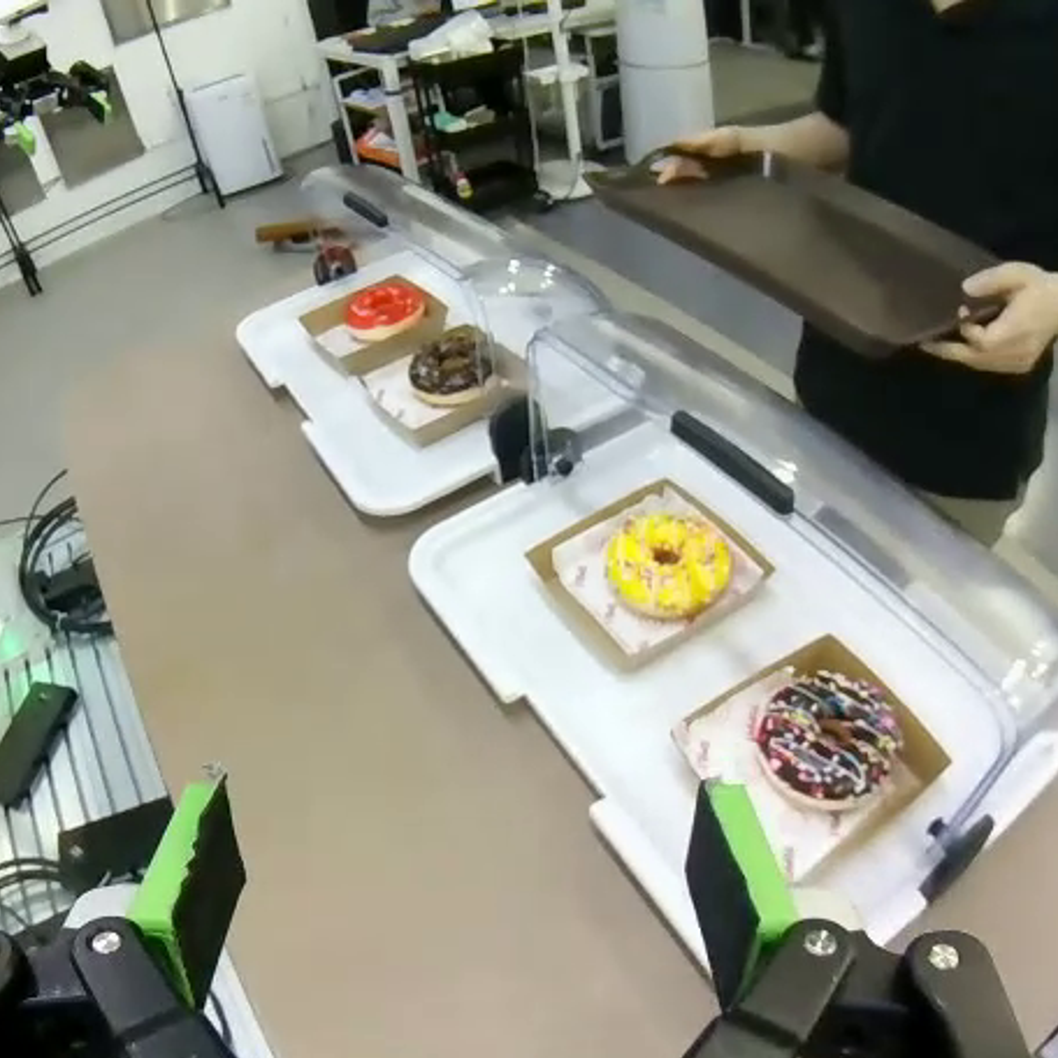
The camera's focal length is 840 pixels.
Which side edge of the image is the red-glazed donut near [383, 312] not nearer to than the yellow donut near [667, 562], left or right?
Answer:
right
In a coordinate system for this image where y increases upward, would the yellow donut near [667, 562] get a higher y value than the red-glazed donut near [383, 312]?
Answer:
no
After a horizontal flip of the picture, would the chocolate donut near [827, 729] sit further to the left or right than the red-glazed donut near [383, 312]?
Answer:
left
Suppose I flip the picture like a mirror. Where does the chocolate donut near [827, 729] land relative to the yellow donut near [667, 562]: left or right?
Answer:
left
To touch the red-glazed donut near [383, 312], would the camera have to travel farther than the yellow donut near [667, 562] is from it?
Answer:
yes
